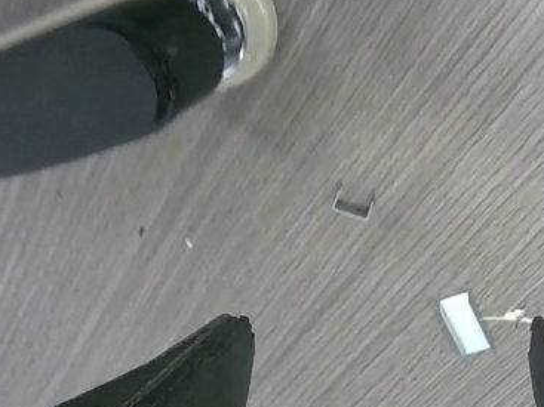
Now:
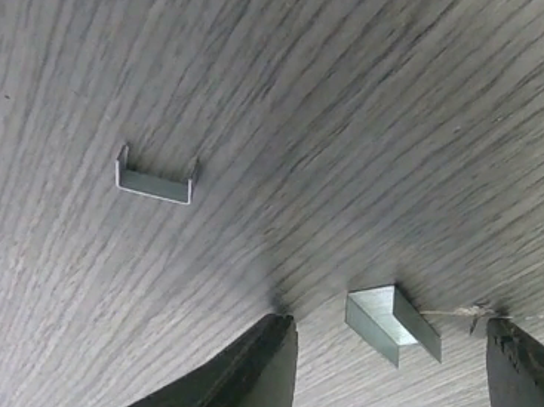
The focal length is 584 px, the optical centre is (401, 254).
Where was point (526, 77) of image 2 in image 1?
[537, 142]
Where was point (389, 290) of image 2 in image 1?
[464, 297]
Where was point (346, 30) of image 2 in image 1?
[459, 121]
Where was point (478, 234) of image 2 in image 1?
[517, 245]
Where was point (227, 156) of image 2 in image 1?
[390, 193]
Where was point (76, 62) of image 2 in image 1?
[334, 140]
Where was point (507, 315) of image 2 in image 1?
[543, 317]
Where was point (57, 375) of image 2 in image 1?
out of view
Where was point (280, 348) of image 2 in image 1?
on the gripper
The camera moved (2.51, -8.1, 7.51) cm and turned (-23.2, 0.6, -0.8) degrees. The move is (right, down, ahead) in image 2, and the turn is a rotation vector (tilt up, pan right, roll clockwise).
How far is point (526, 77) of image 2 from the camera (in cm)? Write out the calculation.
Same point in image 1: (537, 142)
Lens distortion: small
With the camera's turn undone = (537, 142) rotated by (23.2, -0.6, 0.8) degrees = (559, -138)
Shift in y = -138 - 77 = -215 px
Pixels from centre = -138 - 254 = -392 px
Depth = (focal length × move down - pixels from centre × move ahead) / shift = (584 × (-8.1) - (-392) × 7.51) / (-215) = (-4730.4 - (-2943.92)) / (-215) = -1786.48 / (-215) = 8.3 cm
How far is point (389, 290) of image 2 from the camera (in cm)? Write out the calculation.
Same point in image 1: (464, 297)
Lens distortion: small
With the camera's turn undone = (464, 297) rotated by (23.2, -0.6, 0.8) degrees = (462, 54)
Shift in y = 54 - 290 = -236 px
Pixels from centre = 54 - 254 = -200 px
Depth = (focal length × move down - pixels from centre × move ahead) / shift = (584 × (-8.1) - (-200) × 7.51) / (-236) = (-4730.4 - (-1502)) / (-236) = -3228.4 / (-236) = 13.7 cm
